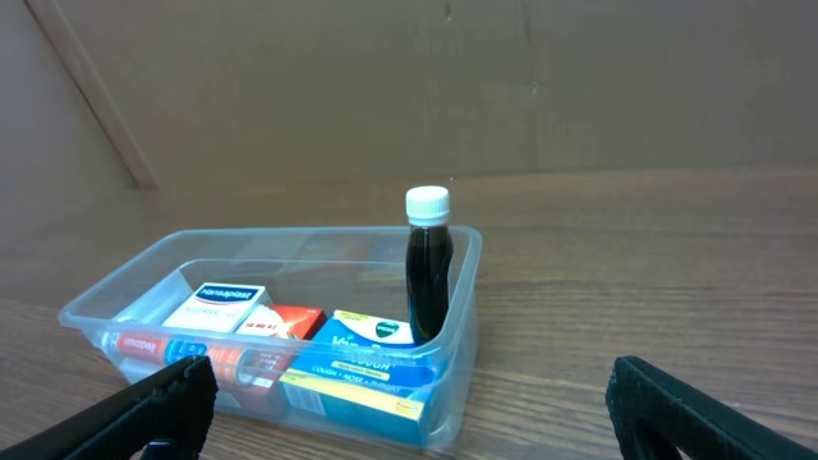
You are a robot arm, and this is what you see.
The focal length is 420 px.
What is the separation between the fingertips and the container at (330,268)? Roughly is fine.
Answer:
Approx. 29 centimeters
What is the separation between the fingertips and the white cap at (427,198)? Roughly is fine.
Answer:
Approx. 19 centimeters
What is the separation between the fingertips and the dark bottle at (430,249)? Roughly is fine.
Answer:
Approx. 19 centimeters
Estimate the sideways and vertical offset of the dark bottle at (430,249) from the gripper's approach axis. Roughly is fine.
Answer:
2 centimeters right; 6 centimeters down
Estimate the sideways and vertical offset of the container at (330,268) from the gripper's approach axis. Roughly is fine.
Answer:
7 centimeters left; 12 centimeters down
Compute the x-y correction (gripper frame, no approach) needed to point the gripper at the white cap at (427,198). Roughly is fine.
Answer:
1 centimeter right; 3 centimeters down
